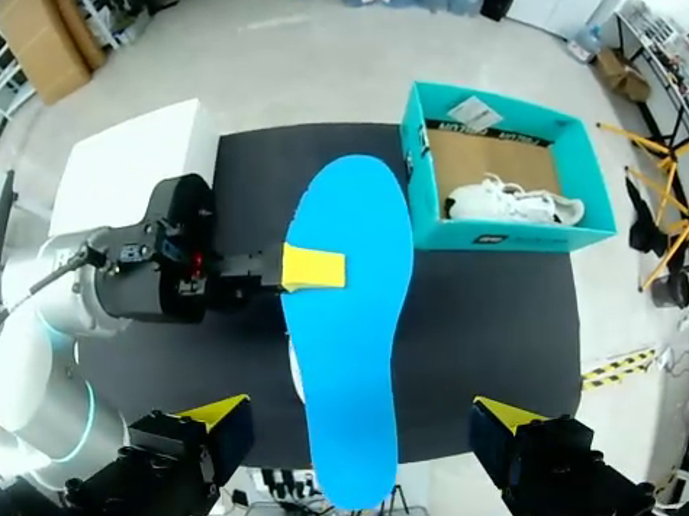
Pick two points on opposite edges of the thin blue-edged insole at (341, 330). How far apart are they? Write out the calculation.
Physical size ≈ 6.8 cm
Edges: (288, 326), (393, 335)
Apparent size = √((393 − 288)² + (335 − 326)²) = 105 px
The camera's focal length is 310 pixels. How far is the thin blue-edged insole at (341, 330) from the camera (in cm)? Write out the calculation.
Depth = focal length × physical size ÷ apparent size = 310 × 6.8 ÷ 105 = 20.1 cm
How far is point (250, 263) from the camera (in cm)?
17.9
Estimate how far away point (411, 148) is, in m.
0.523
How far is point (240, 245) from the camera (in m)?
0.556
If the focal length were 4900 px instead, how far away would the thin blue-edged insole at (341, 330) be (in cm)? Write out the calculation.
Depth = focal length × physical size ÷ apparent size = 4900 × 6.8 ÷ 105 = 317.3 cm
